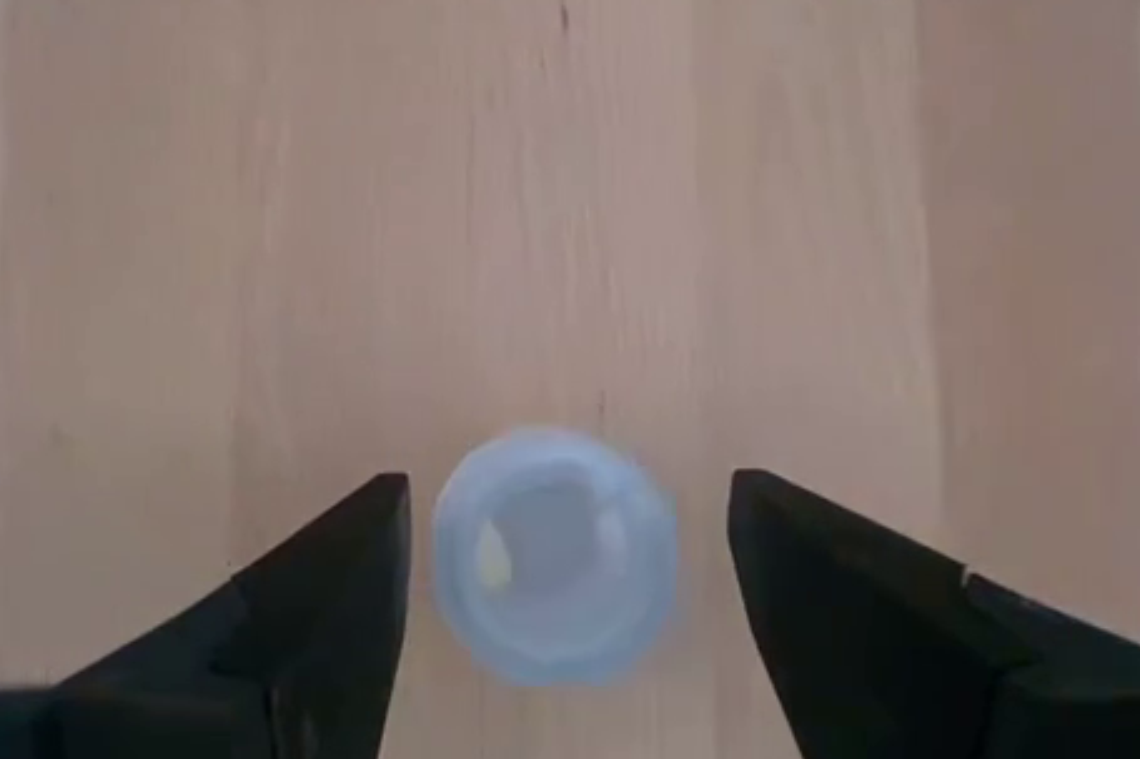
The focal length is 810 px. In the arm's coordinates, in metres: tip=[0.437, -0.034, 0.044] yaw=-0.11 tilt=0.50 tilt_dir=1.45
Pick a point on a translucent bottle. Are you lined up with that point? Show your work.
Translucent bottle: at (554, 554)
Spot straight below the gripper: (561, 504)
Error right in the picture ~ -0.002 m
Error up in the picture ~ -0.009 m
Picture right, in the arm's axes = (cos(yaw), sin(yaw)) = (cos(-0.11), sin(-0.11)) = (0.994, -0.110)
Picture up, in the arm's axes = (-sin(yaw), cos(yaw)) = (0.110, 0.994)
Move = error right * picture right + error up * picture up = -0.002 * (0.994, -0.110) + (-0.009) * (0.110, 0.994) = (-0.003, -0.009) m
Goal = tip + move = (0.437, -0.034) + (-0.003, -0.009) = (0.434, -0.043) m
Distance to move = sqrt((-0.003)**2 + (-0.009)**2) = 0.009 m
Lined up (within 0.02 m)? 0.009 < 0.02, so yes
